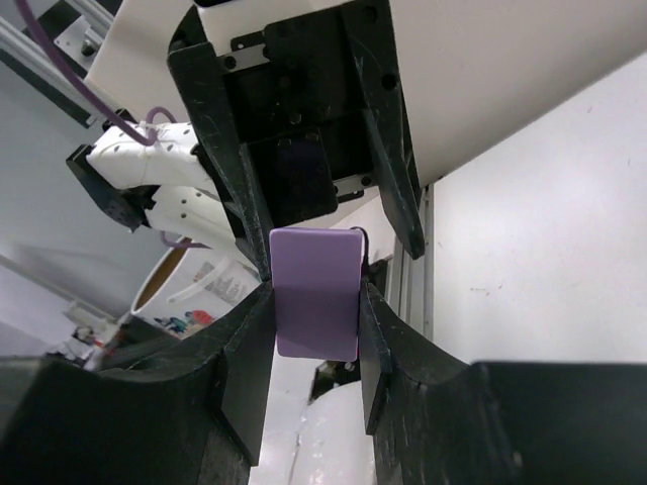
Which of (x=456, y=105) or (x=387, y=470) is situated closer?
(x=387, y=470)

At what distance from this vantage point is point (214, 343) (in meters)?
0.086

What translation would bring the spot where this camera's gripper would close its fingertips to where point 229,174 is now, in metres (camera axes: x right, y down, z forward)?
(-0.038, -0.047, 0.021)

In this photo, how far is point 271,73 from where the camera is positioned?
0.190 metres

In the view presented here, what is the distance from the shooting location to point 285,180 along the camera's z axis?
8.16 inches

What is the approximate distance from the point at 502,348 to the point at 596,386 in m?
0.396

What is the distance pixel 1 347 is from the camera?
2.545m

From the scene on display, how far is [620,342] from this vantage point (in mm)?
311

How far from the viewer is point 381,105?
0.175 meters

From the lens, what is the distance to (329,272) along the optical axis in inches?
5.20

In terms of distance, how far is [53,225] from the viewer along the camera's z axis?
2351 millimetres

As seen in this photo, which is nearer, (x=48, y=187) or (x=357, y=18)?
(x=357, y=18)

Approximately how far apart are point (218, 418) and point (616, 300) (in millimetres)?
372

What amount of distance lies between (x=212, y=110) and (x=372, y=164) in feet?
0.290

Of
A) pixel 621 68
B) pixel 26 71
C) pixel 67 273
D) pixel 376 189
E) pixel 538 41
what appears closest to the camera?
pixel 621 68

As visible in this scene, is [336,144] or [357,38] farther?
[336,144]

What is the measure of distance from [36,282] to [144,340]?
29.56 inches

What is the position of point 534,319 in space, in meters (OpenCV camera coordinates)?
(0.195, 0.077, 0.380)

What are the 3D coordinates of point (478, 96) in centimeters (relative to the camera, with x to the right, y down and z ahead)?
(23.0, -22.5, 61.9)

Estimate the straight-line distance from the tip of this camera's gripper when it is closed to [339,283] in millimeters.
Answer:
19

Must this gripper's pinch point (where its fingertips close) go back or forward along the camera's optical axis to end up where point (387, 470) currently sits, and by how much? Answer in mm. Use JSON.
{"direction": "back", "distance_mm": 77}

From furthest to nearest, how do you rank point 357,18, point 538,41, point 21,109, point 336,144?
point 21,109 → point 538,41 → point 336,144 → point 357,18

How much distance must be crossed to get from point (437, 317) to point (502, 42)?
40.4cm

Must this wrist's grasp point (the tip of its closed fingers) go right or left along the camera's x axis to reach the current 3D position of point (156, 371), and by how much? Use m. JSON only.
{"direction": "left", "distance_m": 0.024}

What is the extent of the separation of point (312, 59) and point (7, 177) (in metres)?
2.703

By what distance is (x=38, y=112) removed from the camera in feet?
6.695

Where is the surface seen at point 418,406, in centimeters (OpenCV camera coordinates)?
(1.0, 2.0, 4.7)
